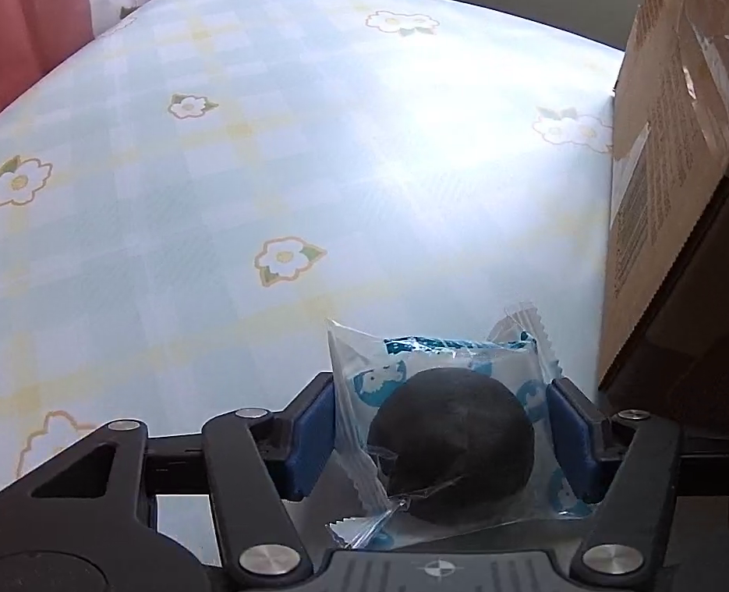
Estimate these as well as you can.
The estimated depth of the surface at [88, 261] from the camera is 8.2 inches.
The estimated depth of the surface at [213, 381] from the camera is 7.2 inches.
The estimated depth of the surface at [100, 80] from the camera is 11.2 inches.
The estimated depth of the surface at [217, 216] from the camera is 8.9 inches.
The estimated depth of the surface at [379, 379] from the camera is 5.2 inches.
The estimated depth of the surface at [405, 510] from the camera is 4.9 inches.
